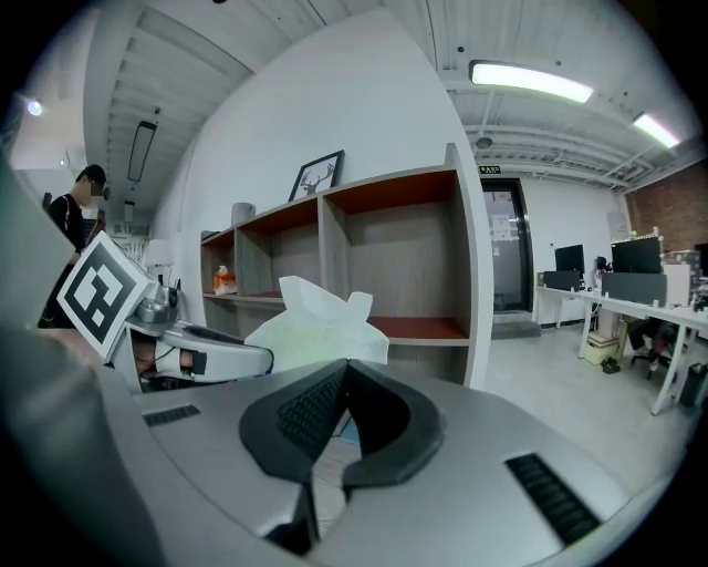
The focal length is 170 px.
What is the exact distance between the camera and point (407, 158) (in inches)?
13.79

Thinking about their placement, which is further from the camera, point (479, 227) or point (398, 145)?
point (398, 145)

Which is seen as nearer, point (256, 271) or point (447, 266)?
point (447, 266)

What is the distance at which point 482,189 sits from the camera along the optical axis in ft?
7.70

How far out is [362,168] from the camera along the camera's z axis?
1.300 feet

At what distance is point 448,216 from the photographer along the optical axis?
32.7 cm

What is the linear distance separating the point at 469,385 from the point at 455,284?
199mm

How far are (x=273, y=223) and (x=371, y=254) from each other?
28.2 centimetres

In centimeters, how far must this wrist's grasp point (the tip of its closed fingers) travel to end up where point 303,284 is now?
8.3

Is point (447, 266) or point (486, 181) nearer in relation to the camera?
point (447, 266)

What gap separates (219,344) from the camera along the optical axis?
0.375 feet

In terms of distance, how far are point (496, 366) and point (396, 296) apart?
2.02 metres

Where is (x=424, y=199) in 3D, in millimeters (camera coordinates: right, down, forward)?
(156, -174, 328)

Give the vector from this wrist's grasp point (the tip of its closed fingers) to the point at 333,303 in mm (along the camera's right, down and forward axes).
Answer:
(-12, -29, 57)

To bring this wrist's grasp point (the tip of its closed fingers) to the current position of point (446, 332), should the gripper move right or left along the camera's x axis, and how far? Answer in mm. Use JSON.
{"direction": "right", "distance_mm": 167}

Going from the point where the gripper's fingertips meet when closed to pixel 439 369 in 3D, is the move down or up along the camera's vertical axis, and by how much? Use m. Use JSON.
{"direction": "down", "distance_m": 0.164}

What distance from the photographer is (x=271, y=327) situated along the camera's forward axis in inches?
6.39

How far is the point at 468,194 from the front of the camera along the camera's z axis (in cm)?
20.5

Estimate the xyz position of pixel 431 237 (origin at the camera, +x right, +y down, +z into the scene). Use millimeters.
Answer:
(176, -94, 346)

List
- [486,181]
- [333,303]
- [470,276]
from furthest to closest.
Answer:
1. [486,181]
2. [470,276]
3. [333,303]

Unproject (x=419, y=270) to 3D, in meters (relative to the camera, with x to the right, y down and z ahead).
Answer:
(0.151, -0.021, 0.361)

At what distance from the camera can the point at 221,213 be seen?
67.6 cm

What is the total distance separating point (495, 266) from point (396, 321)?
3.10 meters

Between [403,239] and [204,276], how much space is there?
747 mm

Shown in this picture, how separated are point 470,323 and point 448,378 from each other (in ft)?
0.72

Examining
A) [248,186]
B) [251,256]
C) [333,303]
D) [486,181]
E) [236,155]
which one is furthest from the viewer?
[486,181]

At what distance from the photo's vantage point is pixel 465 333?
9.44 inches
